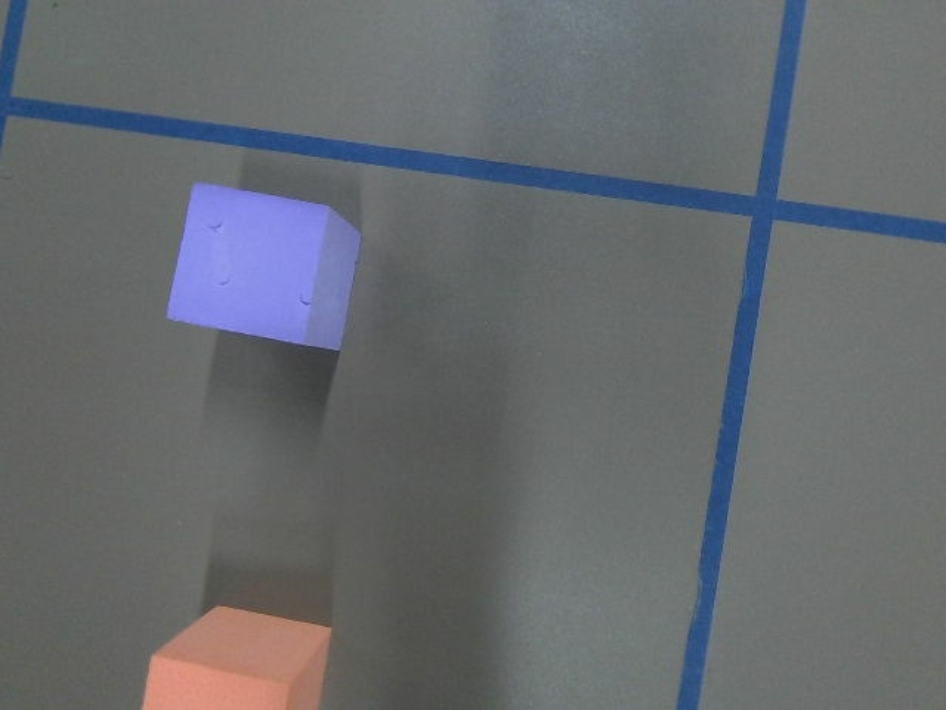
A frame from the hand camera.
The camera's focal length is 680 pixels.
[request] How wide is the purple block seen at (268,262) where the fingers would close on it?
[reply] Looks like 8 centimeters.
